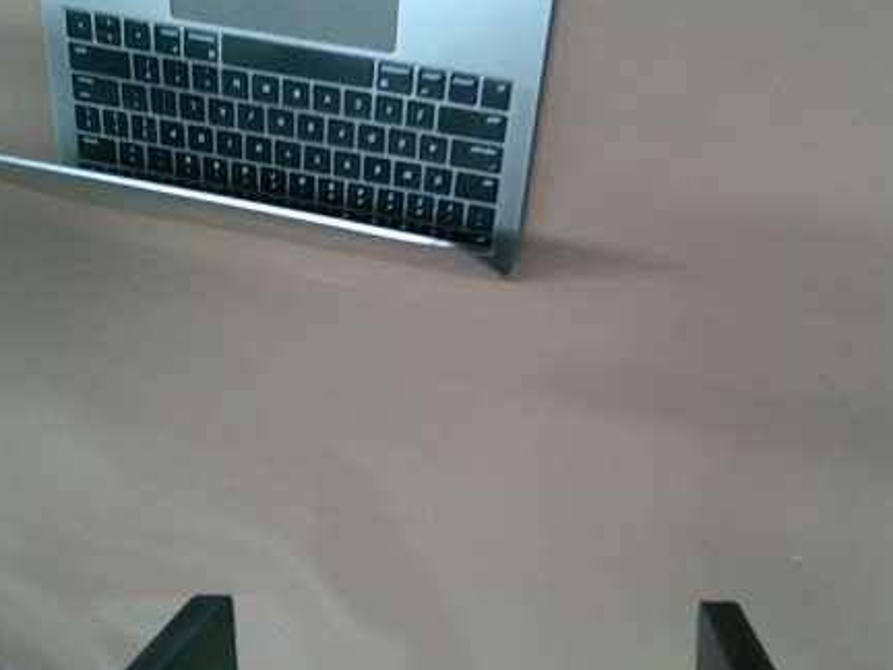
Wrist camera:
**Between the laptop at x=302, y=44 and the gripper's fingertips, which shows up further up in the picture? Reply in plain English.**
In the picture, the laptop at x=302, y=44 appears further up.

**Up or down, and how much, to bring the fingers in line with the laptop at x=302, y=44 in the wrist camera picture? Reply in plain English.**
In the gripper's frame, the laptop at x=302, y=44 sits relative to its pointing line, up or down, at 0.188 m up.

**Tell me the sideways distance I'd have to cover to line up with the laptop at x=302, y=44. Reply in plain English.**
Lining my fingers up with the laptop at x=302, y=44 takes a sideways move of 0.115 m to the left.

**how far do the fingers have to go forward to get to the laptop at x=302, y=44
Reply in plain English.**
The axial distance from the jaws to the laptop at x=302, y=44 is 0.321 m.

